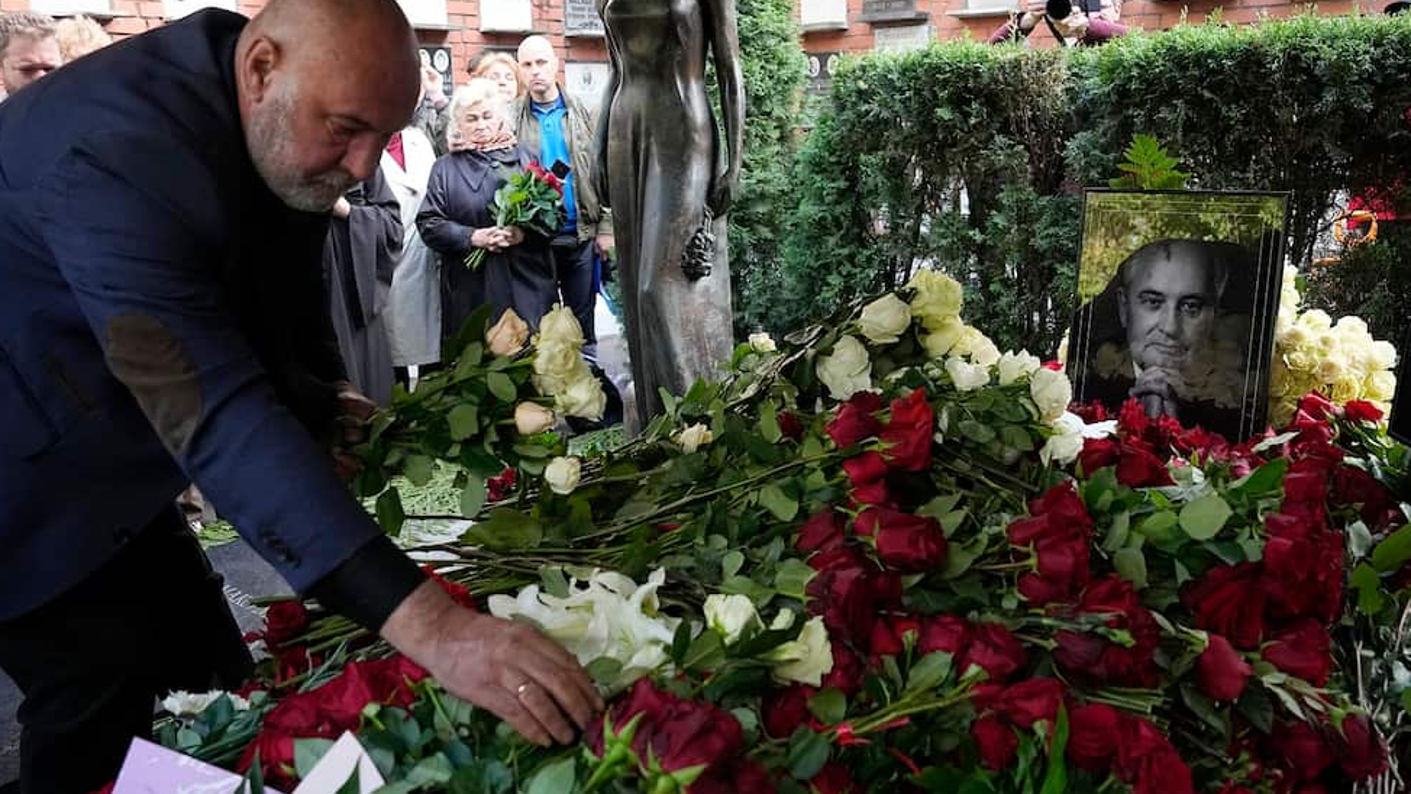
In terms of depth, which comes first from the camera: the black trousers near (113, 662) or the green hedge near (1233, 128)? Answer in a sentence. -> Checking the black trousers near (113, 662) against the green hedge near (1233, 128), the one with less depth is the black trousers.
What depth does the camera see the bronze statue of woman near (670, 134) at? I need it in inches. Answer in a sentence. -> The bronze statue of woman near (670, 134) appears at a camera distance of 177.8 inches.
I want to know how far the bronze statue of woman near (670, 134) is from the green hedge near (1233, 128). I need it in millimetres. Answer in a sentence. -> In the real scene, the bronze statue of woman near (670, 134) and the green hedge near (1233, 128) are separated by 1518 millimetres, point to point.
